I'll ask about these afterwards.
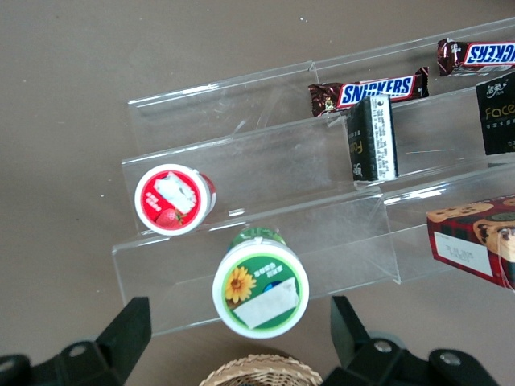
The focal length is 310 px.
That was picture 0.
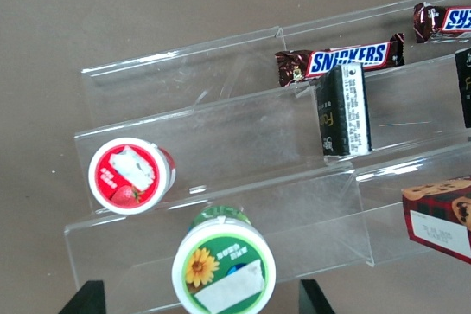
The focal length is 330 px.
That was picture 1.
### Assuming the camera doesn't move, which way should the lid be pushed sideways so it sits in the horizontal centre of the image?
right

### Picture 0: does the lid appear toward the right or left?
left

